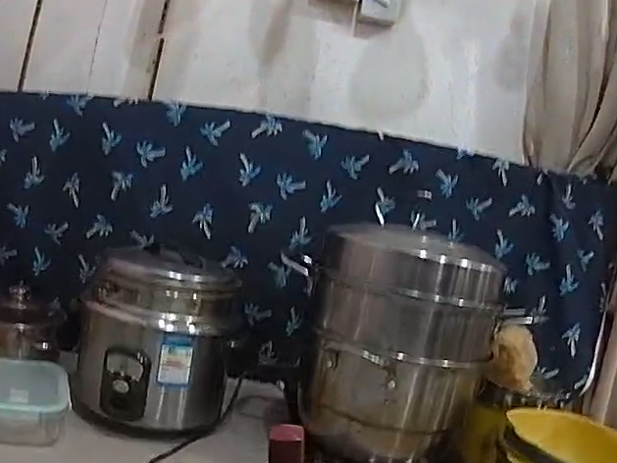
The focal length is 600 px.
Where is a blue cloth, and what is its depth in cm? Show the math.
Position in the image: (34, 183)
Endpoints: (247, 323), (281, 117)
Apparent span = sqrt((281 - 247)^2 + (323 - 117)^2) = 209 px
True span ≈ 39.4 cm
Distance from the camera = focal length * true span / apparent span = 600 * 39.4 / 209 = 113.1 cm
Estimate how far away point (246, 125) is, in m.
1.062
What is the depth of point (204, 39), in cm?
112.8
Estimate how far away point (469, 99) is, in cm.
119.9
